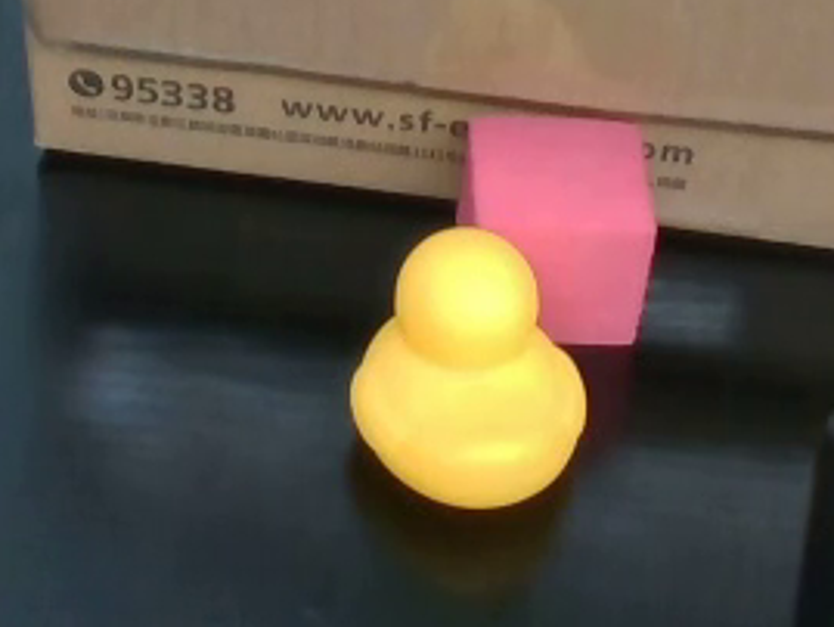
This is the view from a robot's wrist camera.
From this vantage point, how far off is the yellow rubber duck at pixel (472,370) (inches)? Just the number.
14.5
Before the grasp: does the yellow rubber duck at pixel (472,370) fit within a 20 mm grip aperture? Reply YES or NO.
NO.
